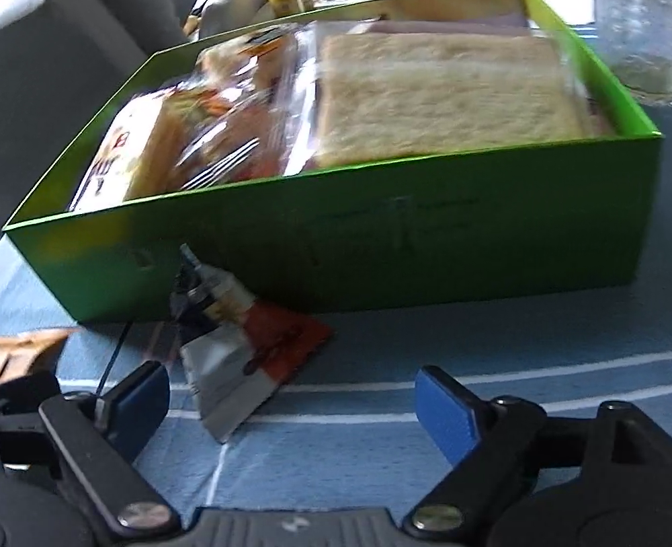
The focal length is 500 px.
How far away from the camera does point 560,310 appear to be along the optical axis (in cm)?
18.0

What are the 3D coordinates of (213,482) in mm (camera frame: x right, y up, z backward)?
(-42, -75, -163)

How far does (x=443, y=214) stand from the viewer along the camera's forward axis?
0.541 feet

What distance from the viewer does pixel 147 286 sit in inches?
8.25

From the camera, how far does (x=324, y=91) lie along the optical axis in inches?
7.37

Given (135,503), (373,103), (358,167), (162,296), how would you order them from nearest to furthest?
1. (135,503)
2. (358,167)
3. (373,103)
4. (162,296)

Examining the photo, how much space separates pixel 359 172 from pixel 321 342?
0.071 meters

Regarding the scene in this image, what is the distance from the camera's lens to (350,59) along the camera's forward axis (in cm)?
19.1

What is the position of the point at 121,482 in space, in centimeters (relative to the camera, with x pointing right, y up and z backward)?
(-3.1, -3.1, -6.4)

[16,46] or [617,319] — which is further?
[16,46]

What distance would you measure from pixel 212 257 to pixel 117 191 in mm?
55

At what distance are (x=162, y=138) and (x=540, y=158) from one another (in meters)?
0.163

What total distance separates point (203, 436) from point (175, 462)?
15 millimetres

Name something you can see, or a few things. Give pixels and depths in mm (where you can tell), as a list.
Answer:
- box [421, 242]: 175 mm
- glass mug [649, 13]

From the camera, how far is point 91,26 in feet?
1.466

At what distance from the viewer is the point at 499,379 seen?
16.7cm

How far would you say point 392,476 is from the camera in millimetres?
152

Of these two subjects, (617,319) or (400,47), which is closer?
(617,319)
